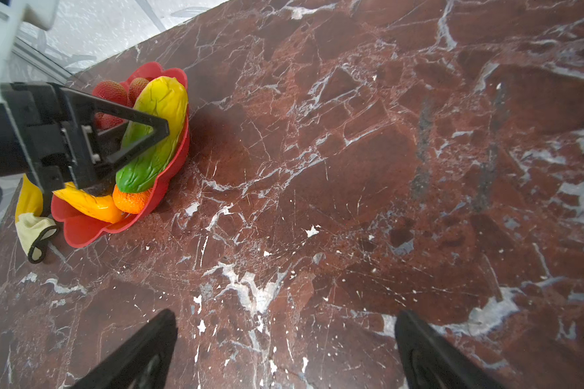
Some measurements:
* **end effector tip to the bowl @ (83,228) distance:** 315 millimeters.
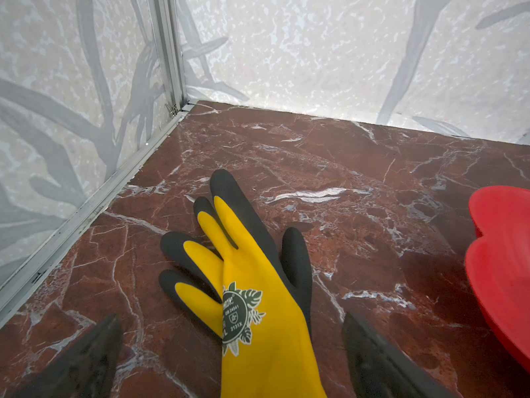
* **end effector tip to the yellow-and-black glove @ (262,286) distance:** 53 millimeters.
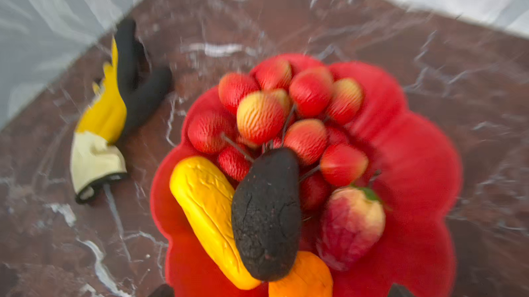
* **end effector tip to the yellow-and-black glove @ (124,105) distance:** 291 millimeters.
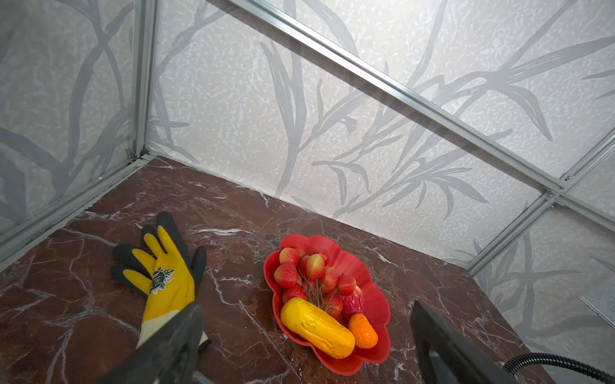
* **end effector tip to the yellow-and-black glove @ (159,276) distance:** 292 millimeters.
